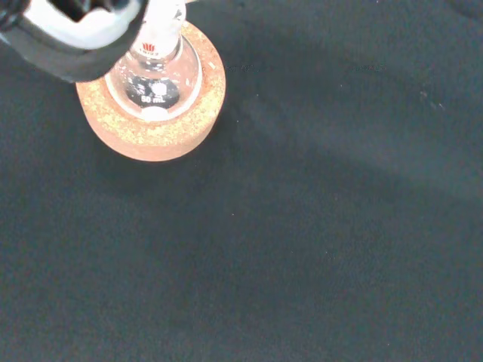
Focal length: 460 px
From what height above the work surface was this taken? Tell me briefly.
The camera is 10.4 inches above the work surface.
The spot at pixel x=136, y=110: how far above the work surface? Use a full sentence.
Measured up from the work surface, the spot at pixel x=136, y=110 is at 1.3 inches.
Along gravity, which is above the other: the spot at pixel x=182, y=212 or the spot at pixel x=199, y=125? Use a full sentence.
Of the spot at pixel x=182, y=212 and the spot at pixel x=199, y=125, the spot at pixel x=199, y=125 is higher.
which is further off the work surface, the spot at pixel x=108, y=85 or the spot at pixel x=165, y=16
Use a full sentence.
Of the spot at pixel x=108, y=85 and the spot at pixel x=165, y=16, the spot at pixel x=165, y=16 is higher.
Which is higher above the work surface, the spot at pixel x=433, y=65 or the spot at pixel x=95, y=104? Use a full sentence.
Of the spot at pixel x=433, y=65 and the spot at pixel x=95, y=104, the spot at pixel x=95, y=104 is higher.
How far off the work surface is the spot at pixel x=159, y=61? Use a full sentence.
Measured up from the work surface, the spot at pixel x=159, y=61 is at 2.2 inches.
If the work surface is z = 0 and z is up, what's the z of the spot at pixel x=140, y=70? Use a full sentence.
Relative to the work surface, the height of the spot at pixel x=140, y=70 is 1.9 inches.
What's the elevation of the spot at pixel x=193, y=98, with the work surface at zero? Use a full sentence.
The spot at pixel x=193, y=98 is 1.2 inches above the work surface.
